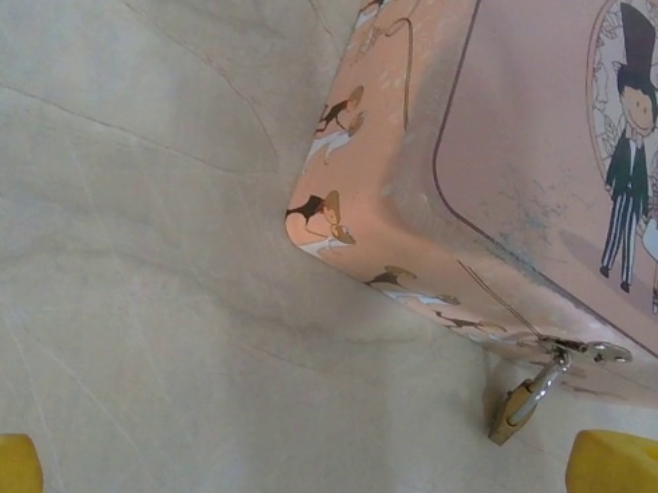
The distance from the camera to the brass padlock at pixel <520, 402> is two hundred sixty millimetres.
The range from the camera to point <15, 64> is one hundred seventy-one millimetres.
Measured in 3D, the distance from point <540, 19> to point <240, 348> is one hundred sixty-four millimetres.
Out of point <240, 348> and point <110, 421>, closest to the camera is point <110, 421>.
The picture puts point <157, 196> at a depth of one hundred ninety-three millimetres.
